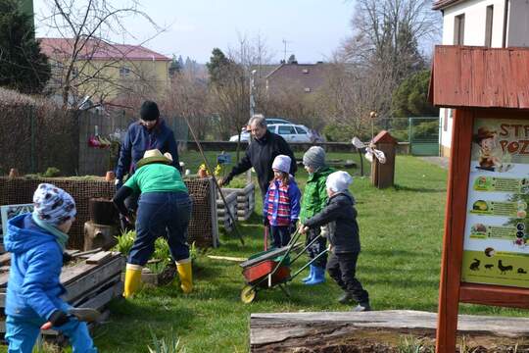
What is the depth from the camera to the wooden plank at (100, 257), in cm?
639.1
